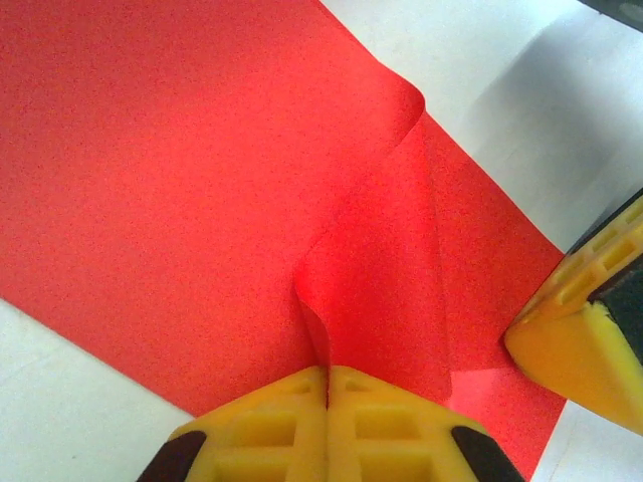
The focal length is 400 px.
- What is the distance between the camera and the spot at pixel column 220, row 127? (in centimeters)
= 9.4
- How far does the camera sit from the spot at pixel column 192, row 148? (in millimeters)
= 91
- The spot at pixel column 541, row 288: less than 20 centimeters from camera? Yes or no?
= yes
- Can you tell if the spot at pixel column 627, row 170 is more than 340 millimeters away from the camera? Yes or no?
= no
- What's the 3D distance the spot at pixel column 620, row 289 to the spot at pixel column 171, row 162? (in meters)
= 0.102
